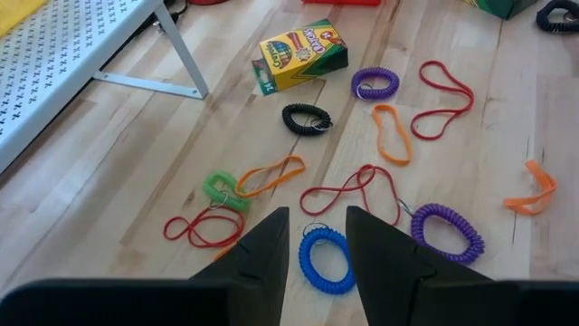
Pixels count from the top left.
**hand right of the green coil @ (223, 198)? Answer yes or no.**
Yes.

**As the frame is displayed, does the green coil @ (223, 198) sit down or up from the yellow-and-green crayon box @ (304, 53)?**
Down.

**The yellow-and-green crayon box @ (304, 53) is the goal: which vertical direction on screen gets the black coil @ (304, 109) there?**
Up.

